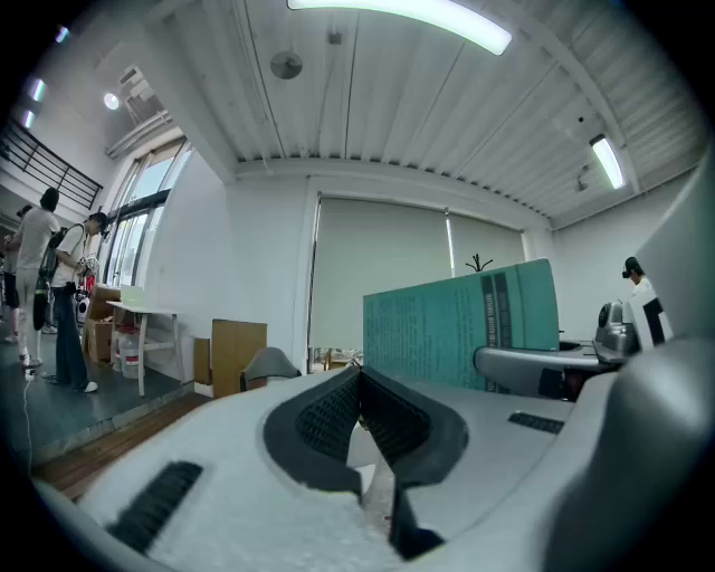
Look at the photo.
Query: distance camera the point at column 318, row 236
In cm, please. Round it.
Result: Approximately 188 centimeters.
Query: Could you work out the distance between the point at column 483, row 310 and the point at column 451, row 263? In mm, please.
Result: Approximately 2168 millimeters.
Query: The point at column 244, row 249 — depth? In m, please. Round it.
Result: Approximately 1.58 meters.
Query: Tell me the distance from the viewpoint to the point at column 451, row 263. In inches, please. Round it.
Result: Approximately 78 inches.
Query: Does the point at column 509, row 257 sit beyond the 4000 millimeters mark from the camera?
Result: No.
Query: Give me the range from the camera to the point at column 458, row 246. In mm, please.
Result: Approximately 2026 millimeters.
